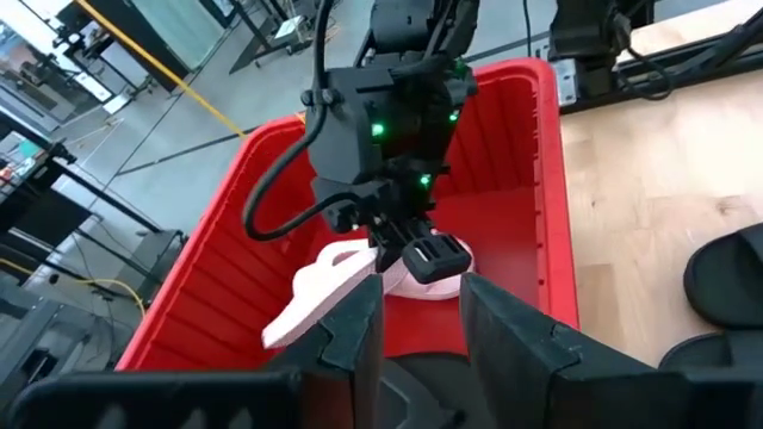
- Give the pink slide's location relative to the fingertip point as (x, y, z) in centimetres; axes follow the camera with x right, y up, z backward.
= [-7.5, -4.9, -30.8]
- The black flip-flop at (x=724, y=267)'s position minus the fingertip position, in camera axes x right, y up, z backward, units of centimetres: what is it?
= [32.3, -2.9, -26.4]
